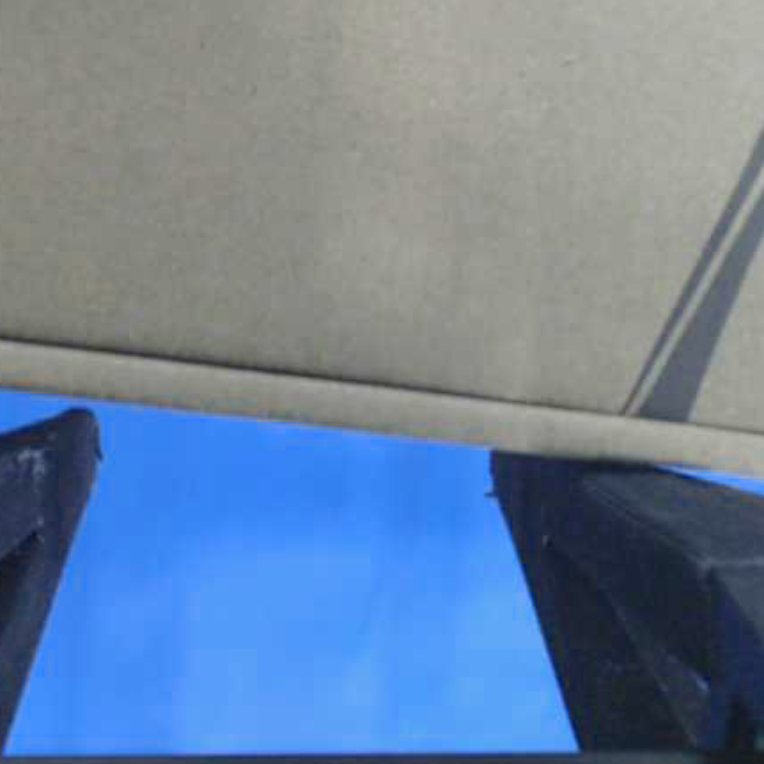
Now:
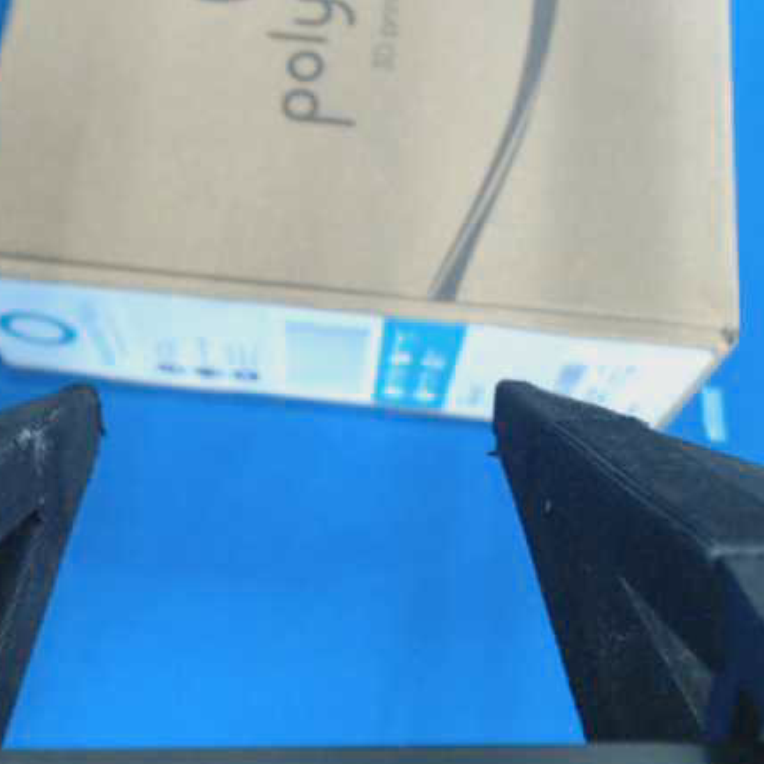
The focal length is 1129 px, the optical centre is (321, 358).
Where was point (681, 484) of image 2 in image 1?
on the gripper
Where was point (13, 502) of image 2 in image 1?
on the gripper
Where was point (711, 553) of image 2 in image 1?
on the gripper
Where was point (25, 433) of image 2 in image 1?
on the gripper
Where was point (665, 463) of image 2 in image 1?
on the gripper
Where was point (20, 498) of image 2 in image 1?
on the gripper
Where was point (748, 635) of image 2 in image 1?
on the gripper
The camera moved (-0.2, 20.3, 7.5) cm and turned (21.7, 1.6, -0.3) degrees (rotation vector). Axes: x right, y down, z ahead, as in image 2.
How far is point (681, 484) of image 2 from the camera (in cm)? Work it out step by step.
Match in image 1: it moves with the camera, so can't triangulate
Depth ≈ 11.7 cm
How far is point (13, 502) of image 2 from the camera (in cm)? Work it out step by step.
Match in image 1: it moves with the camera, so can't triangulate
Depth ≈ 14.3 cm
